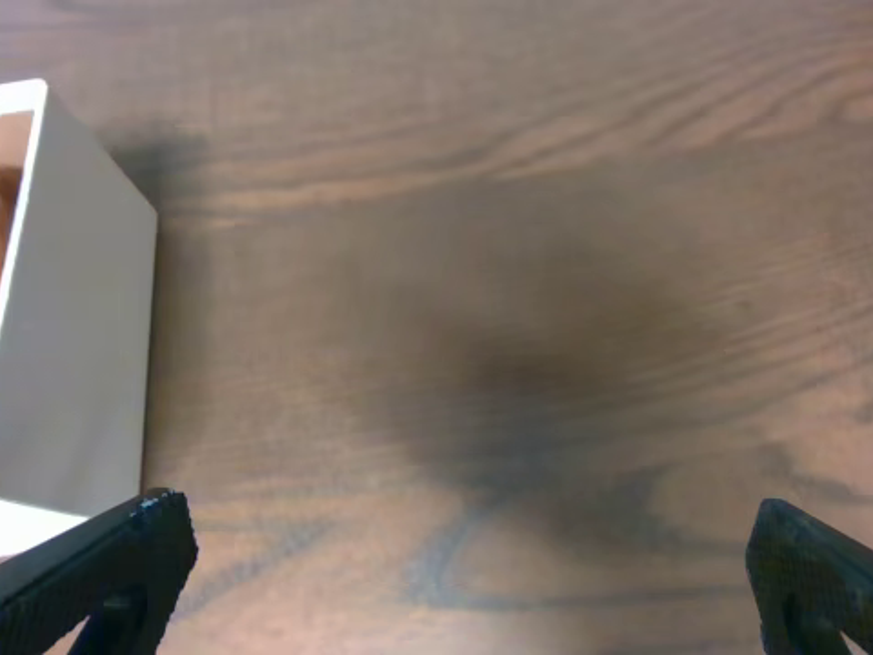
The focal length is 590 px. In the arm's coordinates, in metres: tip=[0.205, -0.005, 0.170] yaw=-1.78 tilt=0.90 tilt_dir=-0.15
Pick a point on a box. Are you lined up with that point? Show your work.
Box: at (50, 472)
Spot straight below the gripper: (492, 595)
Offset right in the picture ~ -0.163 m
Offset up in the picture ~ 0.038 m
Picture right, in the arm's axes = (cos(yaw), sin(yaw)) = (cos(-1.78), sin(-1.78)) = (-0.208, -0.978)
Picture up, in the arm's axes = (-sin(yaw), cos(yaw)) = (0.978, -0.208)
Move = offset right * picture right + offset up * picture up = -0.163 * (-0.208, -0.978) + 0.038 * (0.978, -0.208) = (0.071, 0.152) m
New position = tip + move = (0.205, -0.005) + (0.071, 0.152) = (0.276, 0.147) m
Distance to move = sqrt(0.071**2 + 0.152**2) = 0.168 m
Lined up (within 0.02 m)? 0.168 >= 0.02, so no
